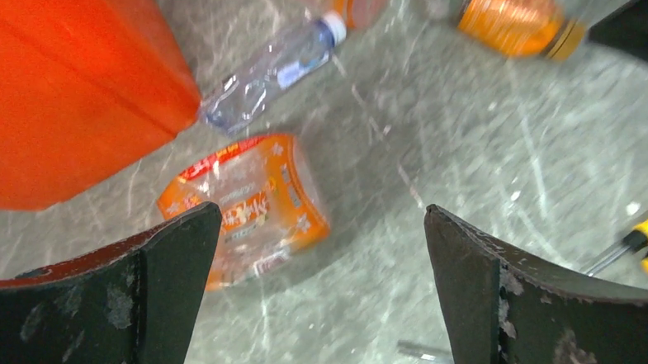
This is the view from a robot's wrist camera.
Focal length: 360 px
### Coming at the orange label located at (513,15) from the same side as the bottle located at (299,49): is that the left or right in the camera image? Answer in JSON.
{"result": "left"}

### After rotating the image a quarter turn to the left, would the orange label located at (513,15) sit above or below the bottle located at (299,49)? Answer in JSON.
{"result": "above"}

